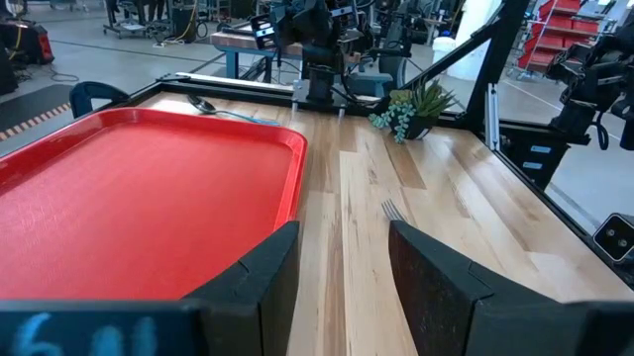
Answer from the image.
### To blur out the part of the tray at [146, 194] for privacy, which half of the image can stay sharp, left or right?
right

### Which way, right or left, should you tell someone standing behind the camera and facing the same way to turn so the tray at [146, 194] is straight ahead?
left

